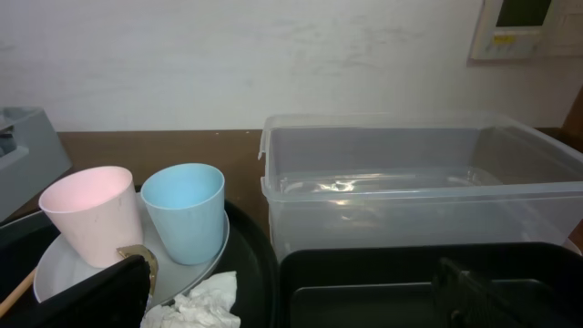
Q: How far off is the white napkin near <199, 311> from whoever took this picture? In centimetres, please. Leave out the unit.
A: 23
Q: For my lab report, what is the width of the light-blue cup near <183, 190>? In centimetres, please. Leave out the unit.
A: 7
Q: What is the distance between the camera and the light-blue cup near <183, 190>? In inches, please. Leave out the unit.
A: 13
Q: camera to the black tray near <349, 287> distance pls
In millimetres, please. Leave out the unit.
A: 286
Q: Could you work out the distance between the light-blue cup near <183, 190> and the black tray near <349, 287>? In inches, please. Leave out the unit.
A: 8
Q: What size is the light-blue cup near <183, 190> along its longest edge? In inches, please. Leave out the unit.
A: 4
